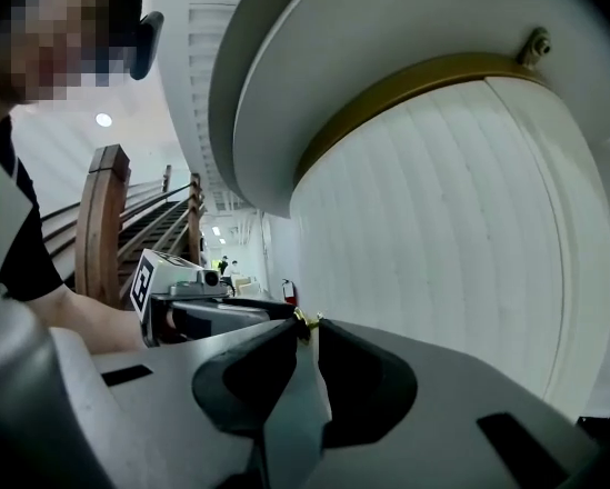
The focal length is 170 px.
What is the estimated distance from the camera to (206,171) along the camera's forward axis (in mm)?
2722

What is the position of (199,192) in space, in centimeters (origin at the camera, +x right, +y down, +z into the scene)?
(-183.1, -88.3, 257.6)

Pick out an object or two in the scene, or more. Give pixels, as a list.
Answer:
- wooden stair rail [101, 221]

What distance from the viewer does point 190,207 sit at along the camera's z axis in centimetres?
238.5

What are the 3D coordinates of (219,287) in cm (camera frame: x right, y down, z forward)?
(-11.2, 5.6, 20.5)

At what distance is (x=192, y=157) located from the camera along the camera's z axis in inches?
84.87

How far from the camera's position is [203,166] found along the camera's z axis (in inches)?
99.22

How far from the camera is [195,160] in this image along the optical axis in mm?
2258

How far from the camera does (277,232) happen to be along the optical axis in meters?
2.533

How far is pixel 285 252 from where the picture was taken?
87.37 inches

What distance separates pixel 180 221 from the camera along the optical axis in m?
1.803
